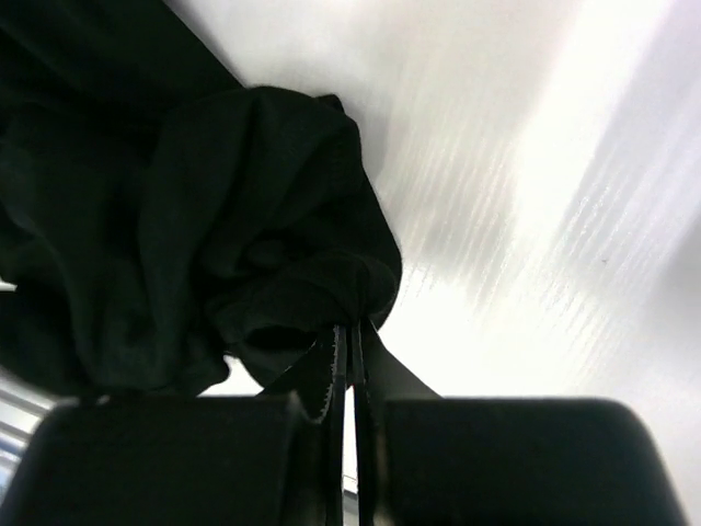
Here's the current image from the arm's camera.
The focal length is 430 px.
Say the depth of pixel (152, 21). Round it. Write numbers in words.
Seven inches.
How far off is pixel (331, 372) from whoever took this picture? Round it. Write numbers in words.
Four inches.
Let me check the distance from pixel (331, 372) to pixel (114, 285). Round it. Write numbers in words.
Five inches.
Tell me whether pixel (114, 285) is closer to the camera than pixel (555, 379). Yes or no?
Yes.
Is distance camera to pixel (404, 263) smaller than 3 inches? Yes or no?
No.
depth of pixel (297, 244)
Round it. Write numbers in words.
Seven inches.
